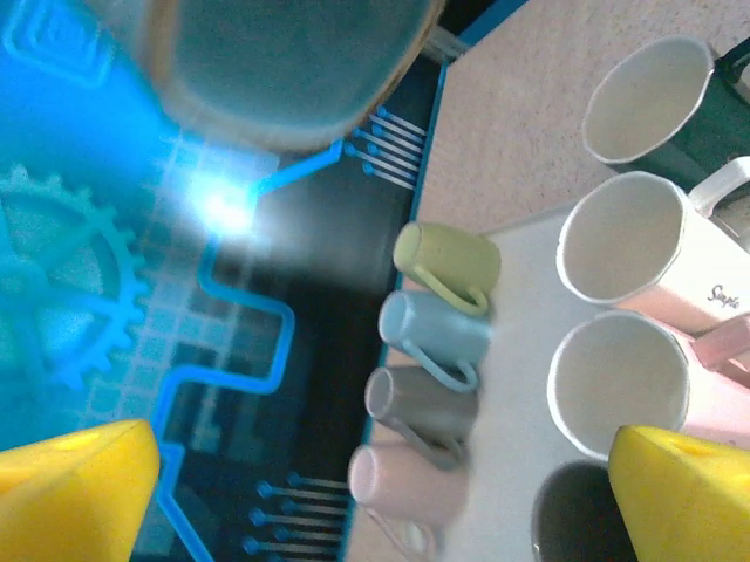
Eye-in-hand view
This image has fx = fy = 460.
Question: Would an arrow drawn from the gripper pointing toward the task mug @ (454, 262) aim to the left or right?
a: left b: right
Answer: b

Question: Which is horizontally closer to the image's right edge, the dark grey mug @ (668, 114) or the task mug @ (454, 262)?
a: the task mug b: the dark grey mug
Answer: b

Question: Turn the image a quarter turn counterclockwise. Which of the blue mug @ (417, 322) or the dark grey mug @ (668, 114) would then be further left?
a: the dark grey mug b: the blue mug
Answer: a

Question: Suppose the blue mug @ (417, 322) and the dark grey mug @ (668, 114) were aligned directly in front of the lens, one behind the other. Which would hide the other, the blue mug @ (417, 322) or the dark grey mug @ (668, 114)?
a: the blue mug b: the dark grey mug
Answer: b

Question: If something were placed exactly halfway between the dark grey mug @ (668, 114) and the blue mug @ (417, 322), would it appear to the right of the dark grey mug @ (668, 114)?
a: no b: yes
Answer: a

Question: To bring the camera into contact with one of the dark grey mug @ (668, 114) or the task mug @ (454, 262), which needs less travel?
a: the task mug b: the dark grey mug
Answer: b

